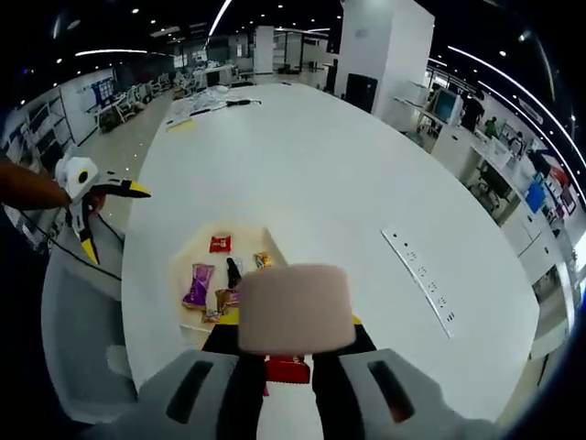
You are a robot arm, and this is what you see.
[request] What is the depth value of point (210, 271)?
a) 60.0 centimeters
b) 15.8 centimeters
c) 30.8 centimeters
d) 117.1 centimeters
[reply] c) 30.8 centimeters
[request] What is the depth value of point (193, 221)?
a) 19.1 centimeters
b) 80.6 centimeters
c) 165.3 centimeters
d) 39.3 centimeters
[reply] d) 39.3 centimeters
[request] What is the depth value of point (356, 248)?
a) 61.2 centimeters
b) 37.2 centimeters
[reply] b) 37.2 centimeters
